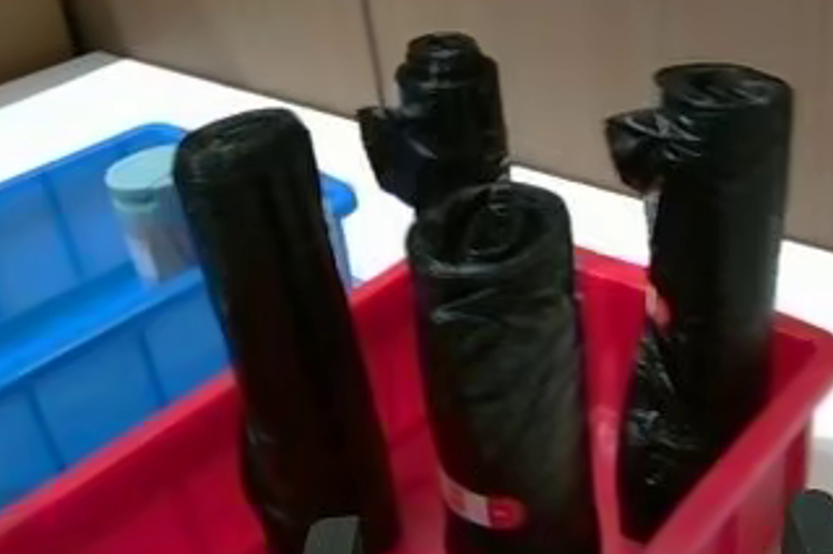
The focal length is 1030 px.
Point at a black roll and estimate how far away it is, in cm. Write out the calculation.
Position in the image: (245, 172)
Opposite edges: (230, 353), (351, 325)
Apparent size = √((351 - 230)² + (353 - 325)²) = 124 px
Physical size ≈ 3.9 cm
Distance = focal length × physical size / apparent size = 1030 × 3.9 / 124 = 32.4 cm
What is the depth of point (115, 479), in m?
0.33
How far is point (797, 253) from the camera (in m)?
0.54
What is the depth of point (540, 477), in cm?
25.7
